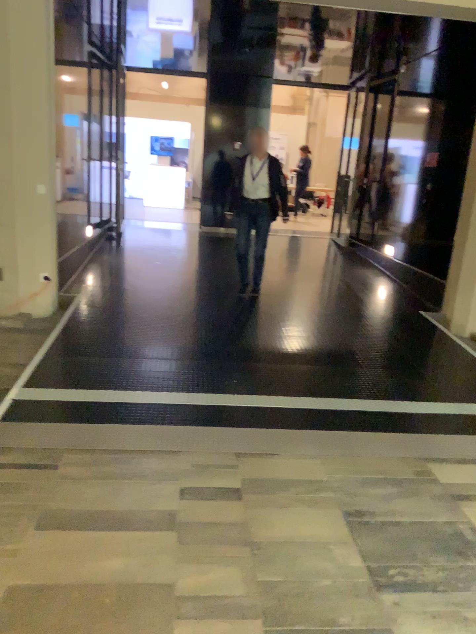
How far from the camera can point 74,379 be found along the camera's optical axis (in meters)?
3.53

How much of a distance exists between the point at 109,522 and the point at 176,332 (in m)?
2.41

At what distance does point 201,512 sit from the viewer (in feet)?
7.73

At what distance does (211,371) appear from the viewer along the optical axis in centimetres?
384

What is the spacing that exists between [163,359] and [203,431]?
102 cm

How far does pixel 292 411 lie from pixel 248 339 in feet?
4.18

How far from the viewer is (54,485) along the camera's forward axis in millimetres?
2473

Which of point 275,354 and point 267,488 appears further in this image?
point 275,354

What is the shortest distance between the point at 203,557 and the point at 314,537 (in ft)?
1.64

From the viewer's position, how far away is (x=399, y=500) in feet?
8.40

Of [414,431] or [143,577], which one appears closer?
[143,577]

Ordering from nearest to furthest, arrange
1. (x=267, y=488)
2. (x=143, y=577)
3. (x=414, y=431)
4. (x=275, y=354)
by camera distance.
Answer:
(x=143, y=577)
(x=267, y=488)
(x=414, y=431)
(x=275, y=354)

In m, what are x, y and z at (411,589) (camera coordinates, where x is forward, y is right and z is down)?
(2.01, 0.67, 1.06)

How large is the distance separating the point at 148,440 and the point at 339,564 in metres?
1.27

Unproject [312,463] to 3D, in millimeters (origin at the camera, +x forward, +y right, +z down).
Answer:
(2842, 400, 808)

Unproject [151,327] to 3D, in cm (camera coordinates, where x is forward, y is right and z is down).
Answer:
(461, -78, 10)

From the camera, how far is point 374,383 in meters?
3.81

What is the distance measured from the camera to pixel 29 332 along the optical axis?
15.0 ft

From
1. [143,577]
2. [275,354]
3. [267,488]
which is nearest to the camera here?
[143,577]

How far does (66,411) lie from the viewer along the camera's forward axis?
10.4 feet

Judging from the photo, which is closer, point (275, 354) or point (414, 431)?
point (414, 431)

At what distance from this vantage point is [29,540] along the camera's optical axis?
2.11 m

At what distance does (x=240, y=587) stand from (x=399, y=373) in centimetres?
246
